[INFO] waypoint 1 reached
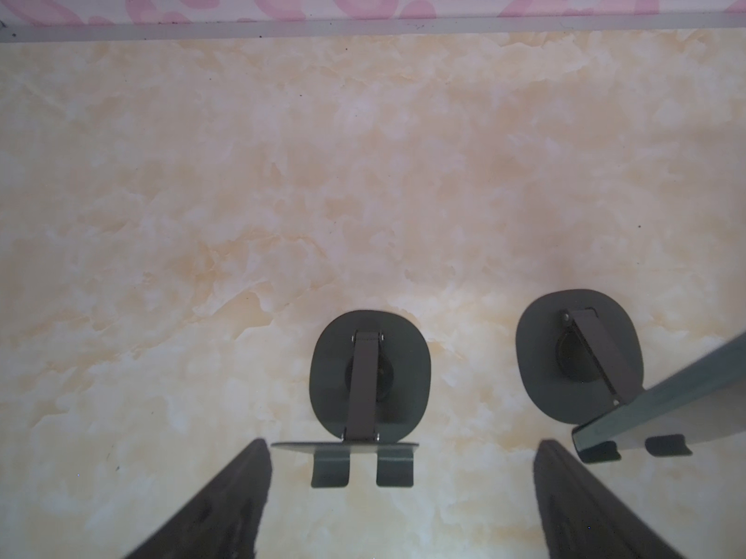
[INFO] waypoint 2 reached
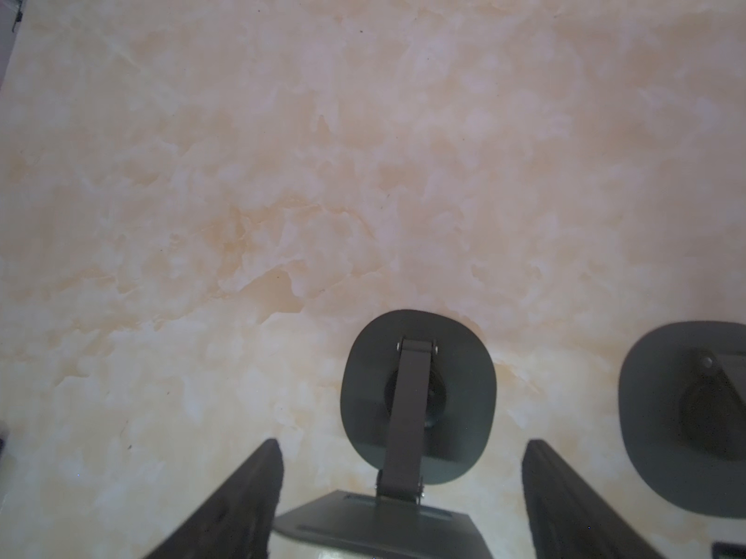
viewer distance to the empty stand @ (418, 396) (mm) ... 142
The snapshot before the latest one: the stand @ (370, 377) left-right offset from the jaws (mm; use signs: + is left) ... +16
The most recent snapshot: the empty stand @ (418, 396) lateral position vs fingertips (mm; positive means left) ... -9
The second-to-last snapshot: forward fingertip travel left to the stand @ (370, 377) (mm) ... 79
